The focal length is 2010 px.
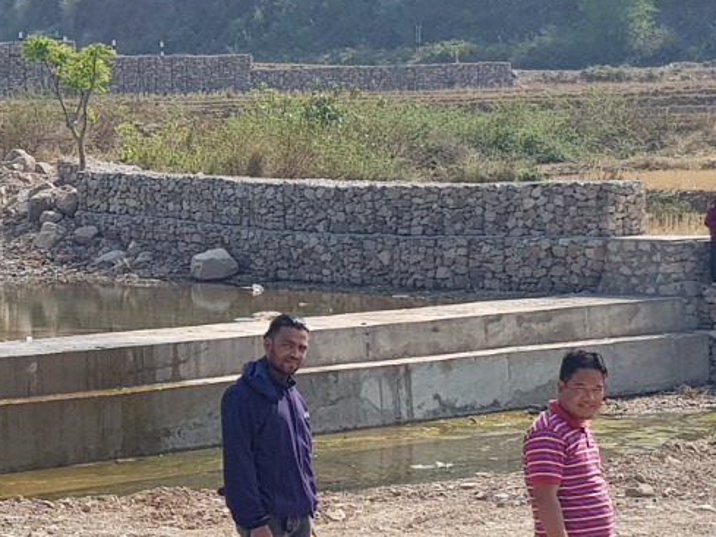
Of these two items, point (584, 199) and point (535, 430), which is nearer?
point (535, 430)

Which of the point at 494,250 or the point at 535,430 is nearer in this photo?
the point at 535,430

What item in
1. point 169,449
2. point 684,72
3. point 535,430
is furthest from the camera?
point 684,72

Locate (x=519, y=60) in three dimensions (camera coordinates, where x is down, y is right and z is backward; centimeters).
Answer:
(-729, 562, -7210)

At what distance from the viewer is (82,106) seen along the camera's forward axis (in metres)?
34.9

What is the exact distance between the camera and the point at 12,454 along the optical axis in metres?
16.3

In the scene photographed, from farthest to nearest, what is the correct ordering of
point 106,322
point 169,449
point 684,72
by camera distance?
point 684,72 → point 106,322 → point 169,449

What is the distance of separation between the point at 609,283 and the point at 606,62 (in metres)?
48.5

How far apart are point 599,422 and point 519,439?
1.15 metres

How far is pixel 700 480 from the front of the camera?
48.7 feet

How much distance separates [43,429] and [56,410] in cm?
19

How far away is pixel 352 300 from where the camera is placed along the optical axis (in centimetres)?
2402

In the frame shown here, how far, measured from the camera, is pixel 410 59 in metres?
72.6

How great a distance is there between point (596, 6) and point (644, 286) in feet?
167

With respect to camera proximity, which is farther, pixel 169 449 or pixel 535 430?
pixel 169 449

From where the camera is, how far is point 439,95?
54.4 metres

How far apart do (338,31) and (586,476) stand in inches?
2902

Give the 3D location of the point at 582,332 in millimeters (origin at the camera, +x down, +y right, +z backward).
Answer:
(658, 2253, -20585)

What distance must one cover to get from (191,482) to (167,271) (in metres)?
11.6

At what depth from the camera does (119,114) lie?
1738 inches

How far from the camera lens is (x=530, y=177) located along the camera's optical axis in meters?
28.4

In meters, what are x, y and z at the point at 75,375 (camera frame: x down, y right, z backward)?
(0.89, -2.36, -16.70)

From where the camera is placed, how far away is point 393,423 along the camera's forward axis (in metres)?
18.8
